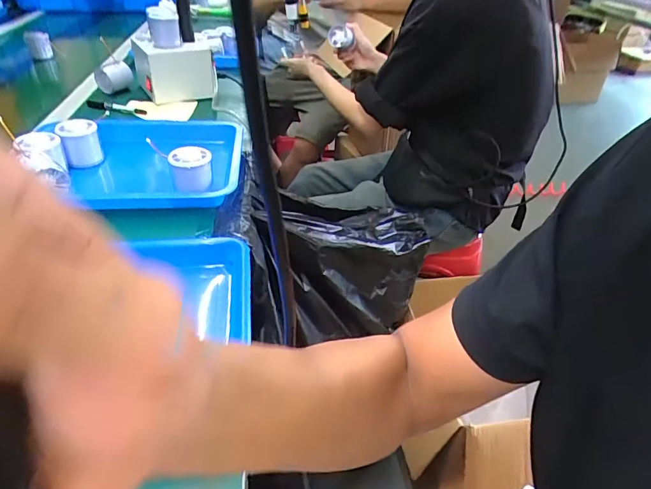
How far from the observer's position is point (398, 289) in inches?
31.41

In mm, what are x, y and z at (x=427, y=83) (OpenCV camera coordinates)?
(192, -301, 819)

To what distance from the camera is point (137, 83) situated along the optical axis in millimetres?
1045

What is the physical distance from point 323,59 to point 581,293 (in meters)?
1.091

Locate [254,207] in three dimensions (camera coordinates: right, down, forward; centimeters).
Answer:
(-10.2, -5.3, 62.2)

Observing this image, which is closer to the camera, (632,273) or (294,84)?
(632,273)

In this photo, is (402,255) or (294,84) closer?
(402,255)

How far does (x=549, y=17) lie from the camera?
82.7 cm

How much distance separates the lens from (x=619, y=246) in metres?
0.221

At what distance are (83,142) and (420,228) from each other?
58.2 cm

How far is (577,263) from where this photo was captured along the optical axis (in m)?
0.235

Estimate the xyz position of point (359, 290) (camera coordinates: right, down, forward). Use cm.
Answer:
(5.9, 8.0, 76.4)

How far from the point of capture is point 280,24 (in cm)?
207.5

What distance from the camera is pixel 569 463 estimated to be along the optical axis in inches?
10.34

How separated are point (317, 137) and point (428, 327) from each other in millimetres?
1432

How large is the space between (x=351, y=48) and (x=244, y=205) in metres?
0.640

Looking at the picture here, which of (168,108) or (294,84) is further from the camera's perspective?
(294,84)

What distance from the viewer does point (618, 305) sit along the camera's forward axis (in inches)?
8.59

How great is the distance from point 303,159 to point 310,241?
0.982m

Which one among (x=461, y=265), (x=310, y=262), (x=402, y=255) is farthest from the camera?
(x=461, y=265)

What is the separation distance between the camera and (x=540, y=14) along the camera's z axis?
80.1 cm

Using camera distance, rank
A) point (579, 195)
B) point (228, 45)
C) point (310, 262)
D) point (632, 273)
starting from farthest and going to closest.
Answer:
point (228, 45)
point (310, 262)
point (579, 195)
point (632, 273)

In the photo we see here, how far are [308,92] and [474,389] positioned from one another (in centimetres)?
144.6
